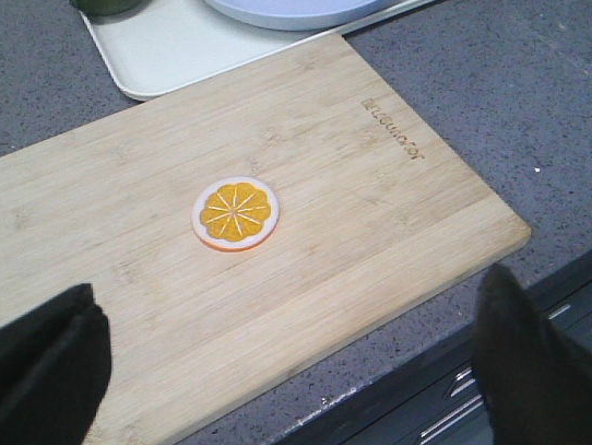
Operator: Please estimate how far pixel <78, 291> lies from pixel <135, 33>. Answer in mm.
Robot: 446mm.
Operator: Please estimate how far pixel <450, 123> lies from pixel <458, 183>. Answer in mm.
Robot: 66mm.
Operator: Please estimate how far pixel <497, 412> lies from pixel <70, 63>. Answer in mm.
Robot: 470mm.
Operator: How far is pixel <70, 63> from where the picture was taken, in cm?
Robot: 47cm.
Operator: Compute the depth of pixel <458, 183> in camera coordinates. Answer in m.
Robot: 0.36m.
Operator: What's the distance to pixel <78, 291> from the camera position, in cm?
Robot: 9cm.
